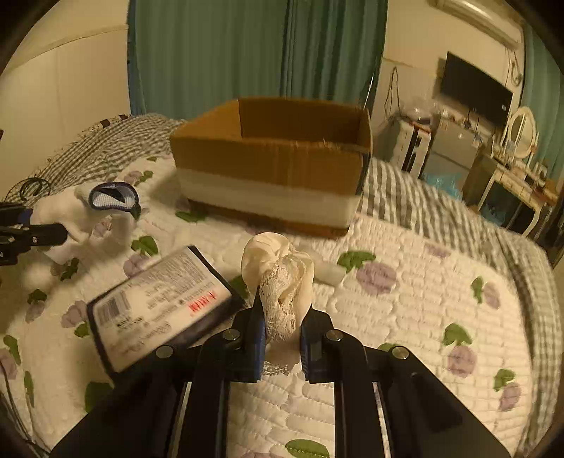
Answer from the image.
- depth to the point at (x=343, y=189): 0.19 metres
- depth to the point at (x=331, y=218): 0.22 metres
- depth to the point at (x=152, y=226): 0.26 metres
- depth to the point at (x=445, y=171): 1.27 metres
